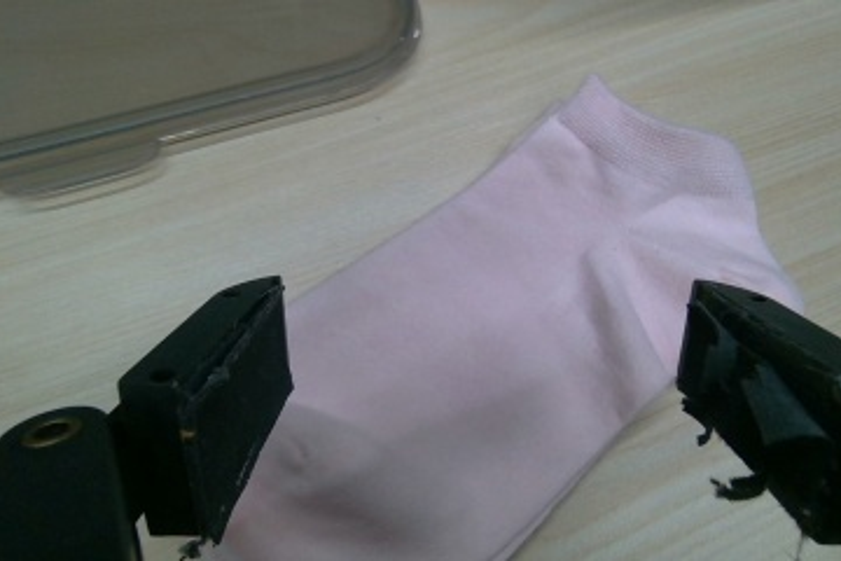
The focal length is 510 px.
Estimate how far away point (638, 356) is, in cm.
14.8
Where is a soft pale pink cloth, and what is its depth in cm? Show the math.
Location: (484, 344)
Opposite edges: (391, 240), (572, 482)
Apparent size = sqrt((572 - 391)**2 + (482 - 240)**2) = 302 px
Actual size ~ 8.3 cm
Depth = focal length * actual size / apparent size = 510 * 8.3 / 302 = 14.0 cm
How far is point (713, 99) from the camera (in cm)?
19.2
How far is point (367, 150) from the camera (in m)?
0.166
